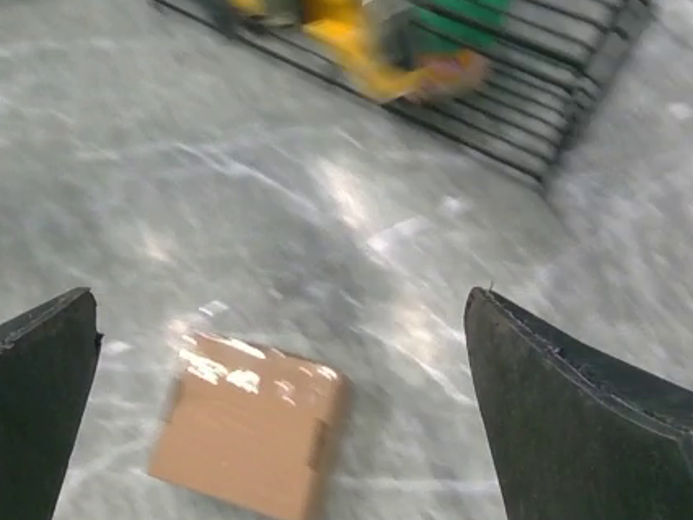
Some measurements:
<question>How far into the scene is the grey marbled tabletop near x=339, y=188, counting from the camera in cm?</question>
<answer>approx. 54.4 cm</answer>
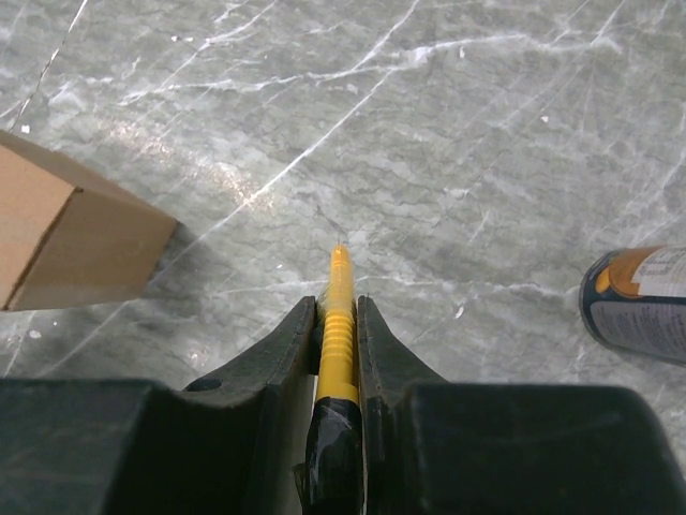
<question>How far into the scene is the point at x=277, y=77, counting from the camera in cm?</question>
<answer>approx. 30.0 cm</answer>
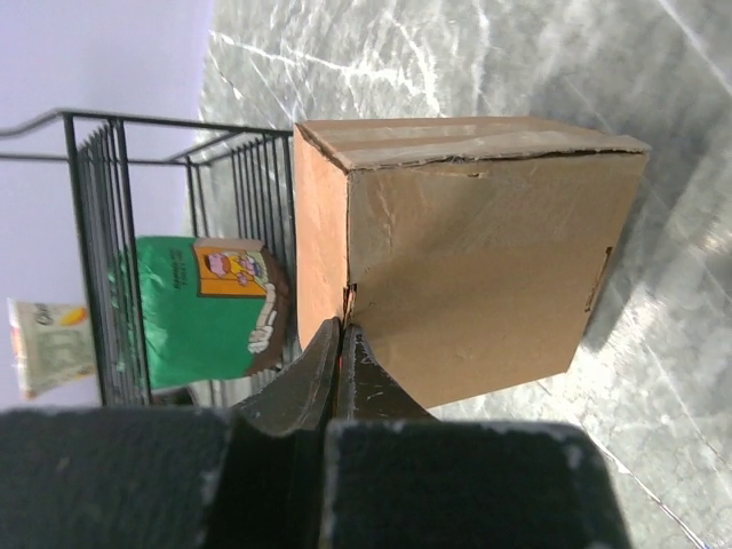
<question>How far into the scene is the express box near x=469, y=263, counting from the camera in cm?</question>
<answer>approx. 14.8 cm</answer>
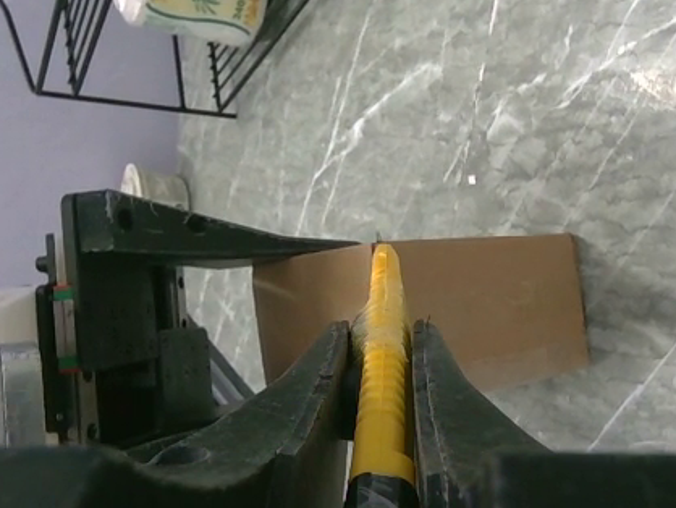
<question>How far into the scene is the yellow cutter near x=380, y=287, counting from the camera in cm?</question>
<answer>approx. 16.5 cm</answer>
